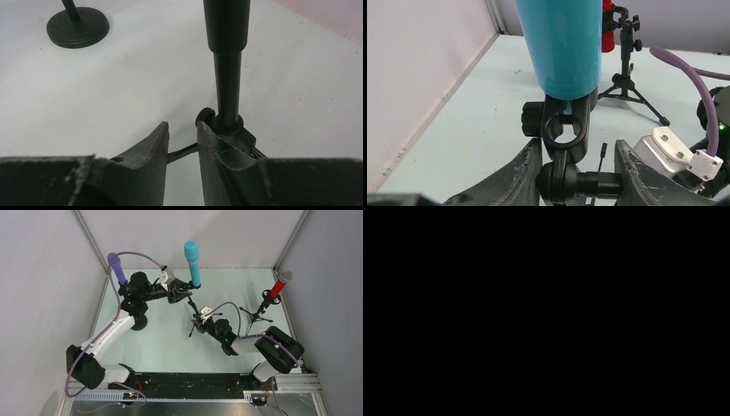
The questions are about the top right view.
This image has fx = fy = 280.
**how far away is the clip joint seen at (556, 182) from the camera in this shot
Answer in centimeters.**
It's 11.8 cm away.

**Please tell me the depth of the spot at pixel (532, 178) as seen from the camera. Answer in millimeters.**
Approximately 106 mm.

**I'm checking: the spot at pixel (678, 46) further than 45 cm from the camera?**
yes

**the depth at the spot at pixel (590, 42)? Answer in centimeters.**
Roughly 11.3 cm.

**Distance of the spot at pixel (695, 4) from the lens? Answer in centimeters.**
The depth is 66.1 cm.

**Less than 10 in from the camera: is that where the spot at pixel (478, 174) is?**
no

